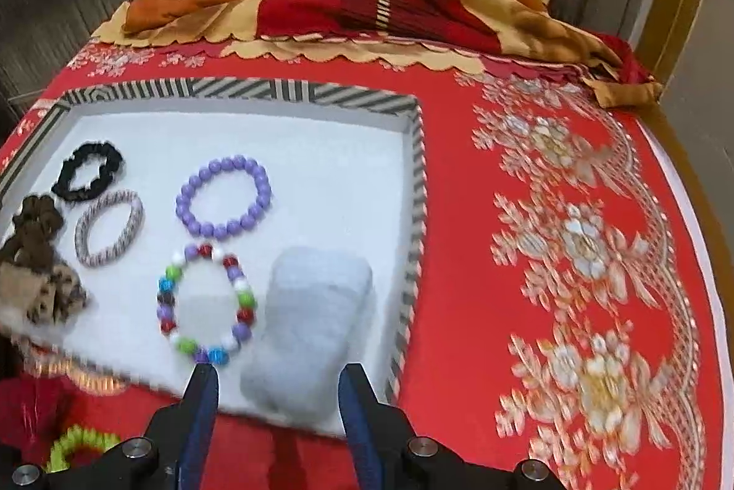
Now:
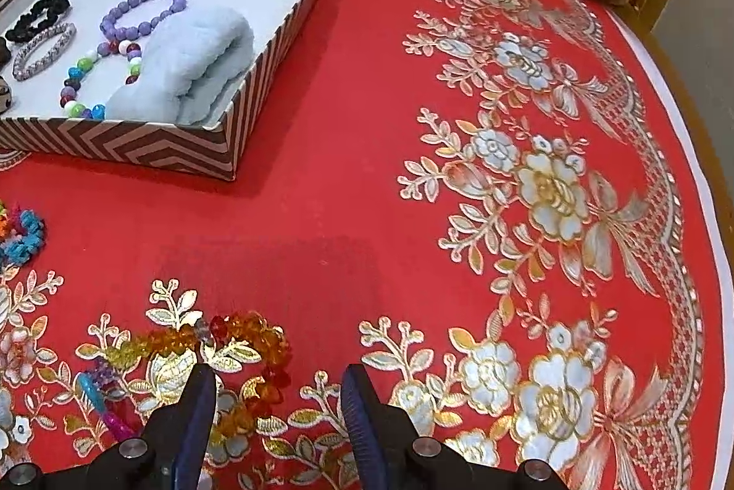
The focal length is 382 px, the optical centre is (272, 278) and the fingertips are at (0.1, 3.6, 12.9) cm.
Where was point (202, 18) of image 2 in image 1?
[334, 277]
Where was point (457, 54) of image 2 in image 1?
[534, 255]
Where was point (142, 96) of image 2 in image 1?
[294, 388]
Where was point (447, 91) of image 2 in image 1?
[531, 311]
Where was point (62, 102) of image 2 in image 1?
[164, 331]
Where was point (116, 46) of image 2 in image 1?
[208, 253]
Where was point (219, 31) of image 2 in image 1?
[356, 301]
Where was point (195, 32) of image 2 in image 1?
[333, 302]
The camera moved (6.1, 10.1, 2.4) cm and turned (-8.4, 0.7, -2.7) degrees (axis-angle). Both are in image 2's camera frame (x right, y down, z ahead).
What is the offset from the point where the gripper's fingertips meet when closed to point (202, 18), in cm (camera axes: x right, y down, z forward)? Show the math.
In image 1: (334, 277)
Lens distortion: too large to triangulate
Depth by eye ≈ 15.2 cm
Right of the camera ≈ -3.4 cm
Down from the camera ≈ -12.7 cm
From the fingertips = (right, down, depth) − fingertips = (-3.4, -12.7, 15.2) − (0.1, 3.6, 12.9) = (-3.5, -16.3, 2.3) cm
Between the fingers? no
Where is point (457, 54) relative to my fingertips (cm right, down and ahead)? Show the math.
In image 1: (534, 255)
Lens distortion: too large to triangulate
Depth by eye ≈ 18.7 cm
Right of the camera ≈ 11.5 cm
Down from the camera ≈ -13.9 cm
From the fingertips = (right, down, depth) − fingertips = (11.5, -13.9, 18.7) − (0.1, 3.6, 12.9) = (11.4, -17.5, 5.8) cm
Between the fingers? no
